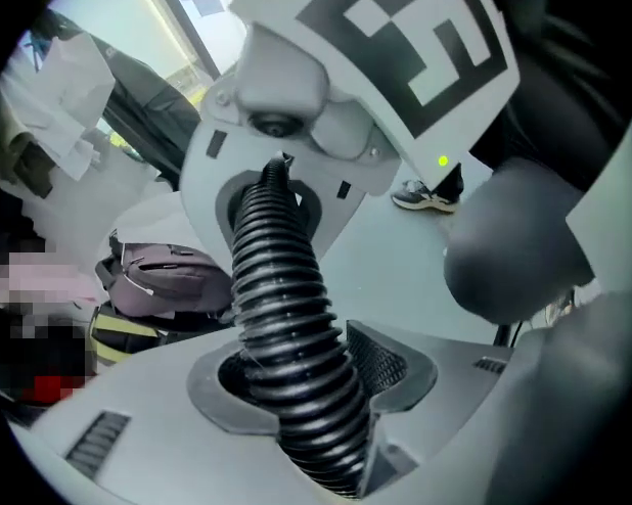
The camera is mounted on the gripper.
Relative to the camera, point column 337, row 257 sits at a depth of 535mm.
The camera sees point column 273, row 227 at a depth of 59mm.
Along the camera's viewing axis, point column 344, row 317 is 473mm out.
